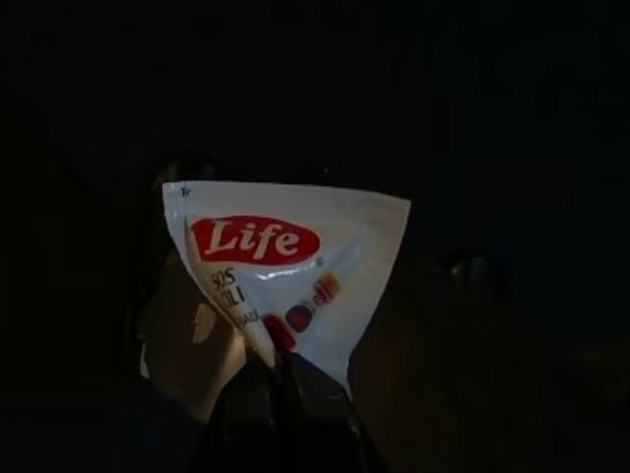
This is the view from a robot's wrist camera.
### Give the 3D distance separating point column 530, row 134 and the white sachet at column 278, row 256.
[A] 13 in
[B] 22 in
[B] 22 in

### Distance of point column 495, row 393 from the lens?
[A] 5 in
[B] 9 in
[A] 5 in

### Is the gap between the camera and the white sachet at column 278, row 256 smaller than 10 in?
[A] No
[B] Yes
[B] Yes

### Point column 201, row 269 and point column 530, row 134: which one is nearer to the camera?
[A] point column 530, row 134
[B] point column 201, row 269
[B] point column 201, row 269

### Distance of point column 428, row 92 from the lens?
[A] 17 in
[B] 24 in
[B] 24 in

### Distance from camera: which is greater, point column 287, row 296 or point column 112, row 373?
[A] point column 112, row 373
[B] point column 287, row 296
[A] point column 112, row 373

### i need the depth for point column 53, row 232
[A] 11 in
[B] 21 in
[B] 21 in

